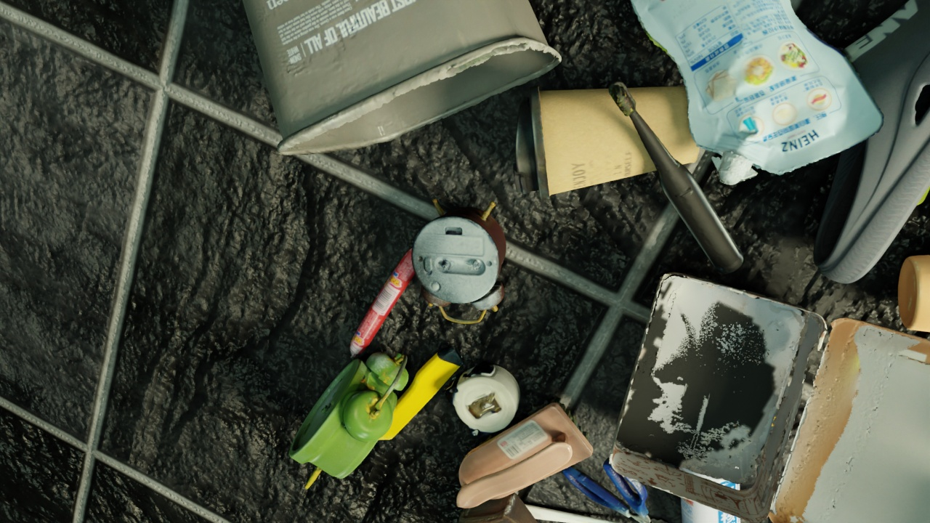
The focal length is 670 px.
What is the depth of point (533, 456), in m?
0.631
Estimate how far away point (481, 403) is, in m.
0.655
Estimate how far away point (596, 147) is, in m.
0.493
